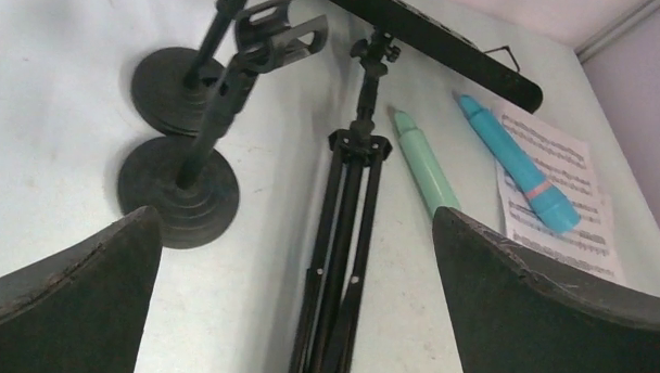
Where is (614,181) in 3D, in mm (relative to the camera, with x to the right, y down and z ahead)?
(487, -10, 827)

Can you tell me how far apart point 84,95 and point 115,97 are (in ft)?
0.094

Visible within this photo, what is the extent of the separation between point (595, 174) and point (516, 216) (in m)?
0.245

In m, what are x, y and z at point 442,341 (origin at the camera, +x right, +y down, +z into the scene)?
(0.117, 0.162, 0.506)

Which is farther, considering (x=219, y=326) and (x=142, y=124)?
(x=142, y=124)

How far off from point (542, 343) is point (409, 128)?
1.750 feet

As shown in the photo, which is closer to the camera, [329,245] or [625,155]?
[329,245]

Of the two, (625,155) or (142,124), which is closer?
(142,124)

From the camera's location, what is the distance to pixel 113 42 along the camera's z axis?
46.8cm

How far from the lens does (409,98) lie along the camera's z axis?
663mm

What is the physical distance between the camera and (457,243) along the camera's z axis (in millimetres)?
129

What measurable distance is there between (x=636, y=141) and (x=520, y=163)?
15.75 inches

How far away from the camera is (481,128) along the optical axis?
0.685 m

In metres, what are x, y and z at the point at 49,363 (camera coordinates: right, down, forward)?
(-0.050, 0.032, 0.081)

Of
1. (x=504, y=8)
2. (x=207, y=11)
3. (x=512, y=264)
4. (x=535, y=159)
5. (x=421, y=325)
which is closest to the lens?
(x=512, y=264)

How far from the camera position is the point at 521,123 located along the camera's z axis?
2.508 feet

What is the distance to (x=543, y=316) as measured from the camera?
8.6 cm

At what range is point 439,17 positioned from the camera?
802mm

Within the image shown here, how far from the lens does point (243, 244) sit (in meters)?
0.443

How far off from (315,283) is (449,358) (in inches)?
7.35

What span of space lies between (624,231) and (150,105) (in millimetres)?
736

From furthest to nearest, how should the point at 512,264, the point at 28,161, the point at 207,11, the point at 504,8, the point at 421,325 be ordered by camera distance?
the point at 504,8, the point at 207,11, the point at 421,325, the point at 28,161, the point at 512,264

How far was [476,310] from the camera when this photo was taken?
11.8 centimetres
